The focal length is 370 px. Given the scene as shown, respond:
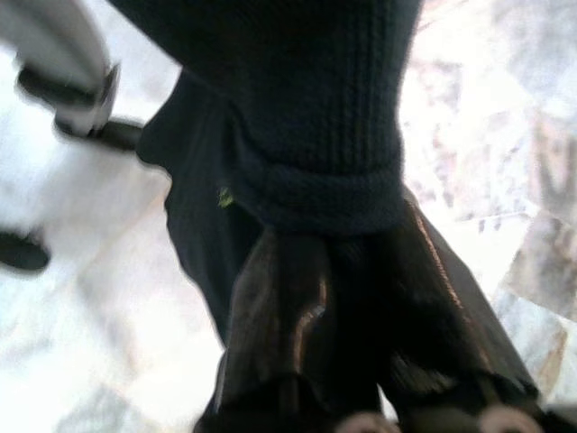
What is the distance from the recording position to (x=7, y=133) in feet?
2.290

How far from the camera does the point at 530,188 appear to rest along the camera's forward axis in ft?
3.673

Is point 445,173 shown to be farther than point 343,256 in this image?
Yes

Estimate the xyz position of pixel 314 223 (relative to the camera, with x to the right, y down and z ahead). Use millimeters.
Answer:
(5, 2, 63)

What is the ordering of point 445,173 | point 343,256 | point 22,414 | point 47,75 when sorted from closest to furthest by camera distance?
point 343,256 < point 47,75 < point 22,414 < point 445,173

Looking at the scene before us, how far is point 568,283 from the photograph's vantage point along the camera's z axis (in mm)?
1152

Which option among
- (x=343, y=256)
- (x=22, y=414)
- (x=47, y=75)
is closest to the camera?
(x=343, y=256)

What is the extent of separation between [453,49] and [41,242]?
1162mm

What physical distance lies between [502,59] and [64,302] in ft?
4.392

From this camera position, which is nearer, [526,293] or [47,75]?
[47,75]

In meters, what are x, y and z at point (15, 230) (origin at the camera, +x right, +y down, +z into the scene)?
(-0.530, 0.032, 0.705)

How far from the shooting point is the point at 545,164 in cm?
114.2

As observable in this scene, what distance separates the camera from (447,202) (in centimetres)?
102.6

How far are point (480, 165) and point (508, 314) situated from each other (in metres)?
0.450

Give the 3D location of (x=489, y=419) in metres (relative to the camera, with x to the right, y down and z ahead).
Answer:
(0.039, 0.040, 0.070)

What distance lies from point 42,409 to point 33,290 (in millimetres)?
231

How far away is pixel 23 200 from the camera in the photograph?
0.706 m

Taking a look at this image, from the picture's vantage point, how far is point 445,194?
40.36 inches

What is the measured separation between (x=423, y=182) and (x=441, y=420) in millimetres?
1002

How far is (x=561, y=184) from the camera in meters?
1.159

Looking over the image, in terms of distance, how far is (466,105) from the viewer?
41.63 inches

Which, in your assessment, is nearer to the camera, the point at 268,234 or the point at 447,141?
the point at 268,234

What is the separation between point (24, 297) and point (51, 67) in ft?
1.736
